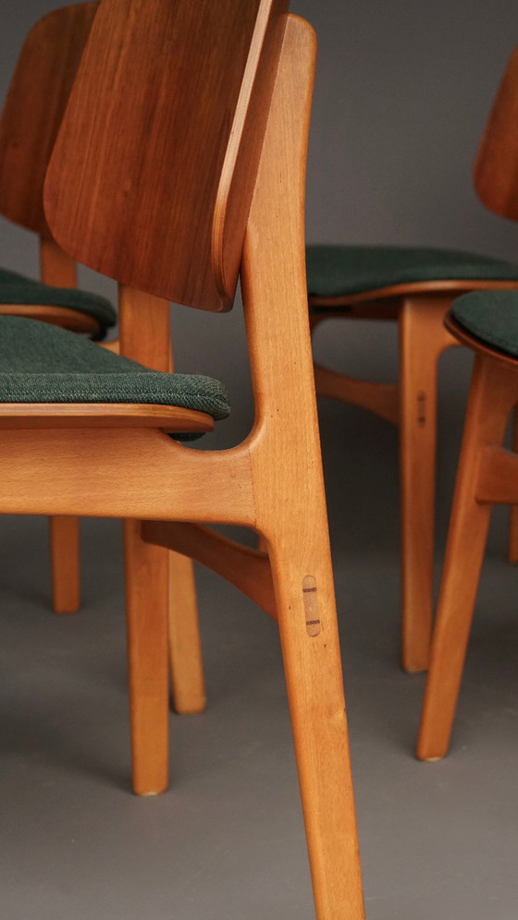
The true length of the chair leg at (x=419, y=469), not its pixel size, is 0.4 metres.
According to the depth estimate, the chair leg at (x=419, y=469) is 2.0 metres from the camera.
